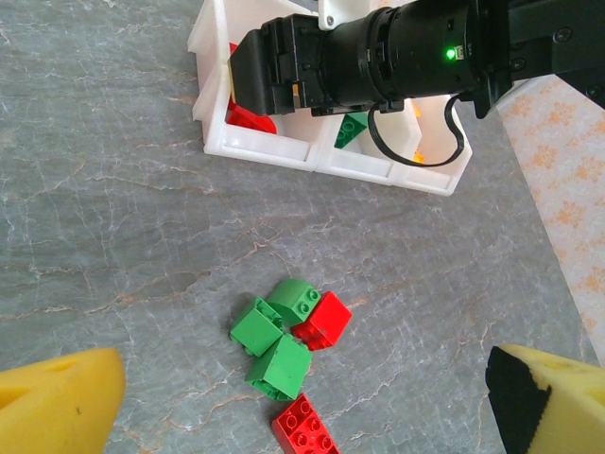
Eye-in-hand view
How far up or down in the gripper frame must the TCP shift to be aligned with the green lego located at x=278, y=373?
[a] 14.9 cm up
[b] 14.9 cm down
b
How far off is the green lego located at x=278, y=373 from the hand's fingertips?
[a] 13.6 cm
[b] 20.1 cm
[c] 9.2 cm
b
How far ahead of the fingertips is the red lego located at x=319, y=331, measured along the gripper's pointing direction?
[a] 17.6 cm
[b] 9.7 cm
a
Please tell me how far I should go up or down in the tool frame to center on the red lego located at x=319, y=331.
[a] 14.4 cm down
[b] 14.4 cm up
a
